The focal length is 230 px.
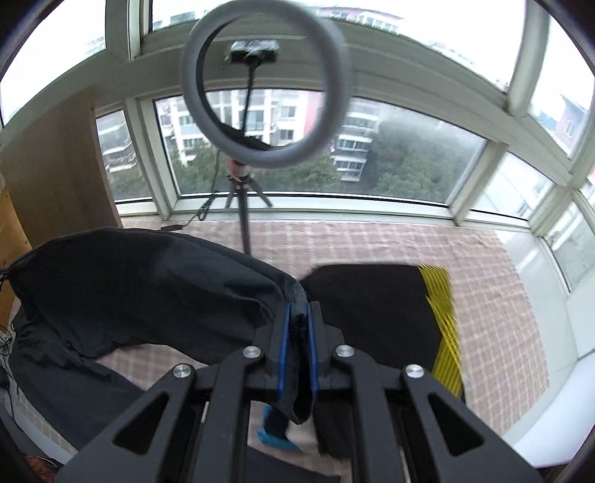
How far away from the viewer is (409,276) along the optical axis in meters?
0.282

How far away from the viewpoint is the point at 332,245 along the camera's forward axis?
51.8 cm

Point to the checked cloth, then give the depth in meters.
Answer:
(372, 242), 0.535 meters

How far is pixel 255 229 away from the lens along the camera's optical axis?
0.526 m

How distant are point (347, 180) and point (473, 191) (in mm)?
424

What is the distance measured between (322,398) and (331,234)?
48.9 centimetres

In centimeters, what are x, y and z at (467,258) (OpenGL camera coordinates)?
(49.5, -2.8, -53.5)

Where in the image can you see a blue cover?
[277, 438]

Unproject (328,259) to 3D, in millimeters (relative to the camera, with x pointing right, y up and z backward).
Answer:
(66, -21, -494)

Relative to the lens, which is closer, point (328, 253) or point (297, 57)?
point (297, 57)

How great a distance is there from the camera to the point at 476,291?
1.542ft

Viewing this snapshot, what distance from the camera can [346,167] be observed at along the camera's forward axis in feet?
1.815

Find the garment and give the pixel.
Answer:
[130, 290]

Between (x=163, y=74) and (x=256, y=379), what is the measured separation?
1.485 ft

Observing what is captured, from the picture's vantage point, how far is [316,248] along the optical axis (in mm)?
510

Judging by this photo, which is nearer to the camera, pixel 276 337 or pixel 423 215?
pixel 276 337

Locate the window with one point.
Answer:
[335, 167]

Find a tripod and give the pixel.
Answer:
(243,210)

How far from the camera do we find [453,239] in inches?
22.64

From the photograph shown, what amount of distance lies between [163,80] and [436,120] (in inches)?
23.67

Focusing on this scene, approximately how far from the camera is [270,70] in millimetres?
285

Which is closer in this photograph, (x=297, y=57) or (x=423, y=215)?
(x=297, y=57)
